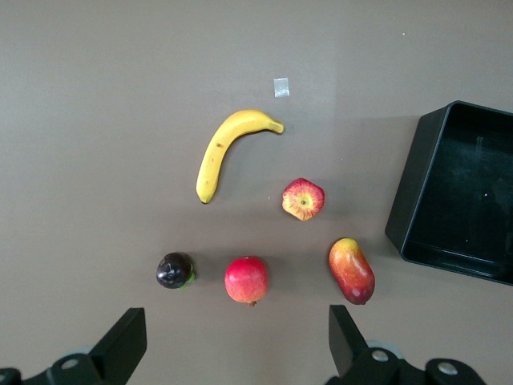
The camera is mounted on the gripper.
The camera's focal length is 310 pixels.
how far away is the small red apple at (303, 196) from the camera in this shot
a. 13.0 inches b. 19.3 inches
b
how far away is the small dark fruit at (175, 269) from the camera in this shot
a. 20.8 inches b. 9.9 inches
a
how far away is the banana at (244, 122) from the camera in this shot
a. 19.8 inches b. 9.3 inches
a
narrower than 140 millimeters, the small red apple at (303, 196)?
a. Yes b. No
a
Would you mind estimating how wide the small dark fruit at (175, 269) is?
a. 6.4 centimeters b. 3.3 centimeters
a
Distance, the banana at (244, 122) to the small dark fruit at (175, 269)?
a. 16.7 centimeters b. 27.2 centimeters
b
